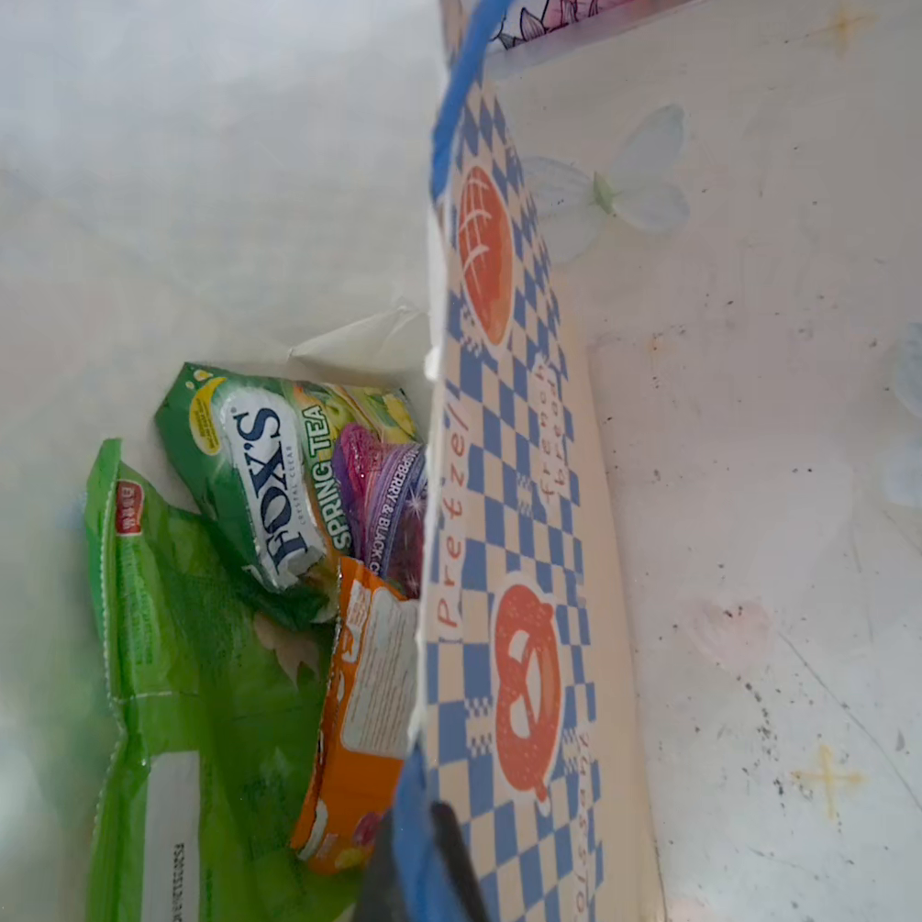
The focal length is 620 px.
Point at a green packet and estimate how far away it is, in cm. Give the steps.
Location: (248, 434)
Edge pixels: (156, 421), (342, 507)
Size in pixels = √((342 − 156)² + (507 − 421)²) = 205 px
Actual size ≈ 8.4 cm
Depth = focal length × actual size ÷ size in pixels = 620 × 8.4 ÷ 205 = 25.4 cm
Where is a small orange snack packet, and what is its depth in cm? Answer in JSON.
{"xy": [371, 686], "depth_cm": 23.2}
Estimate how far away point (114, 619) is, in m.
0.205
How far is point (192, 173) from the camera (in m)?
0.212
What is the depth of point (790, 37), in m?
0.355
